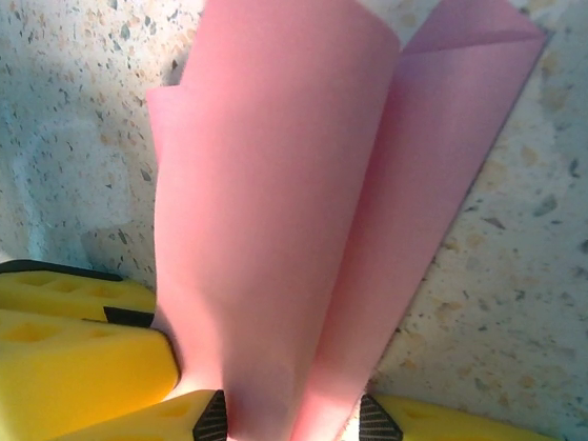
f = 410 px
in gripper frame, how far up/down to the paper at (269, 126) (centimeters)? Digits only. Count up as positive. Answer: 6.0
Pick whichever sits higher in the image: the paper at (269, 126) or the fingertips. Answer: the paper at (269, 126)
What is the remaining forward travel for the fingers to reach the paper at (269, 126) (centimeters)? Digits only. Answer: 0.8
